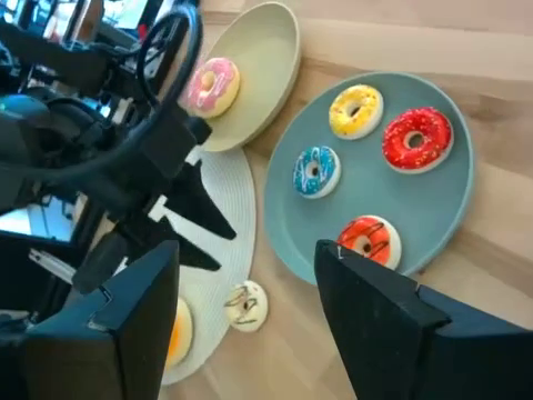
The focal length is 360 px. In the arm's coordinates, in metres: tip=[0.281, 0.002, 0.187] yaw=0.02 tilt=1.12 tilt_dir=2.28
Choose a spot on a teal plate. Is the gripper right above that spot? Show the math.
Teal plate: at (444, 211)
Going straight down, the gripper lands at: (491, 305)
Gap right in the image ~ -0.010 m
Gap up in the image ~ 0.062 m
Image right, in the arm's axes = (cos(yaw), sin(yaw)) = (cos(0.02), sin(0.02)) = (1.000, 0.020)
Image up, in the arm's axes = (-sin(yaw), cos(yaw)) = (-0.020, 1.000)
Move = gap right * image right + gap up * image up = -0.010 * (1.000, 0.020) + 0.062 * (-0.020, 1.000) = (-0.011, 0.062) m
Target = tip + move = (0.281, 0.002) + (-0.011, 0.062) = (0.270, 0.064) m
Length of the move = sqrt((-0.011)**2 + 0.062**2) = 0.063 m
Lined up (within 0.02 m)? 0.063 >= 0.02, so no
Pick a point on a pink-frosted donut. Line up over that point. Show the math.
Pink-frosted donut: at (213, 86)
Going straight down, the gripper lands at: (491, 305)
Gap right in the image ~ -0.226 m
Gap up in the image ~ 0.295 m
Image right, in the arm's axes = (cos(yaw), sin(yaw)) = (cos(0.02), sin(0.02)) = (1.000, 0.020)
Image up, in the arm's axes = (-sin(yaw), cos(yaw)) = (-0.020, 1.000)
Move = gap right * image right + gap up * image up = -0.226 * (1.000, 0.020) + 0.295 * (-0.020, 1.000) = (-0.232, 0.290) m
Target = tip + move = (0.281, 0.002) + (-0.232, 0.290) = (0.049, 0.292) m
Length of the move = sqrt((-0.232)**2 + 0.290**2) = 0.371 m
Already lined up (within 0.02 m)? 0.371 >= 0.02, so no
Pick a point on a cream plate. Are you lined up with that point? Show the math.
Cream plate: at (272, 56)
Going straight down, the gripper lands at: (491, 305)
Gap right in the image ~ -0.151 m
Gap up in the image ~ 0.308 m
Image right, in the arm's axes = (cos(yaw), sin(yaw)) = (cos(0.02), sin(0.02)) = (1.000, 0.020)
Image up, in the arm's axes = (-sin(yaw), cos(yaw)) = (-0.020, 1.000)
Move = gap right * image right + gap up * image up = -0.151 * (1.000, 0.020) + 0.308 * (-0.020, 1.000) = (-0.157, 0.305) m
Target = tip + move = (0.281, 0.002) + (-0.157, 0.305) = (0.124, 0.307) m
Length of the move = sqrt((-0.157)**2 + 0.305**2) = 0.343 m
Lined up (within 0.02 m)? 0.343 >= 0.02, so no
